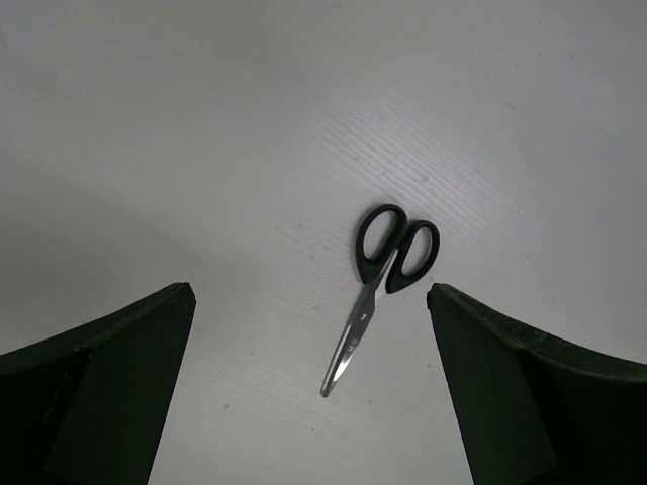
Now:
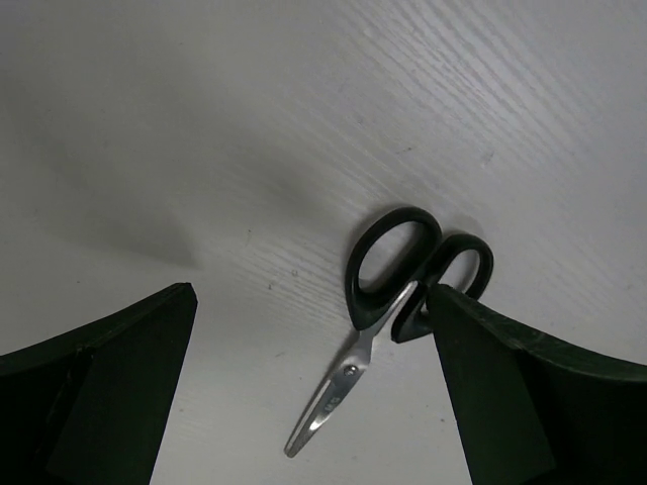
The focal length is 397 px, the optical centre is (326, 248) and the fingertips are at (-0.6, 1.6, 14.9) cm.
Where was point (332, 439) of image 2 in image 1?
[353, 379]
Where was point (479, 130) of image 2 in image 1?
[418, 162]
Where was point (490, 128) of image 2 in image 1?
[424, 162]
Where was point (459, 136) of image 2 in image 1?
[409, 166]
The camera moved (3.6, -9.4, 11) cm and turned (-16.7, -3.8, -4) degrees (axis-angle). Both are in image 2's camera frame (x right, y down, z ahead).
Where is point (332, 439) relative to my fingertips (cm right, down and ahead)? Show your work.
Same point in image 1: (353, 379)
Lens distortion: small
Corrected for the turn = (353, 379) rotated by (16.7, 3.8, 4) degrees = (373, 262)
Parallax in y = 262 - 439 = -177 px
Pixels from centre = 262 - 248 = 14 px
Depth = (focal length * move down - pixels from centre * move ahead) / parallax = (397 * (-9.4) - 14 * 11) / (-177) = (-3731.8 - 154) / (-177) = -3885.8 / (-177) = 22.0 cm
Right of the camera = (x - centre x) * depth / focal length = (332 - 326) * 22.0 / 397 = 0.3 cm
Down from the camera = (y - centre y) * depth / focal length = (439 - 248) * 22.0 / 397 = 10.6 cm
From the fingertips = (right, down, depth) - fingertips = (0.3, 10.6, 22.0) - (-0.6, 1.6, 14.9) = (0.9, 9.0, 7.1) cm
Between the fingers? no
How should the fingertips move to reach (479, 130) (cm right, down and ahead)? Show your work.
Same point in image 1: (418, 162)
Lens distortion: small
Corrected for the turn = (418, 162) rotated by (16.7, 3.8, 4) degrees = (470, 34)
Parallax in y = 34 - 130 = -96 px
Pixels from centre = 34 - 248 = -214 px
Depth = (focal length * move down - pixels from centre * move ahead) / parallax = (397 * (-9.4) - (-214) * 11) / (-96) = (-3731.8 - (-2354)) / (-96) = -1377.8 / (-96) = 14.4 cm
Right of the camera = (x - centre x) * depth / focal length = (479 - 326) * 14.4 / 397 = 5.5 cm
Down from the camera = (y - centre y) * depth / focal length = (130 - 248) * 14.4 / 397 = -4.3 cm
From the fingertips = (right, down, depth) - fingertips = (5.5, -4.3, 14.4) - (-0.6, 1.6, 14.9) = (6.1, -5.9, -0.5) cm
Between the fingers? no
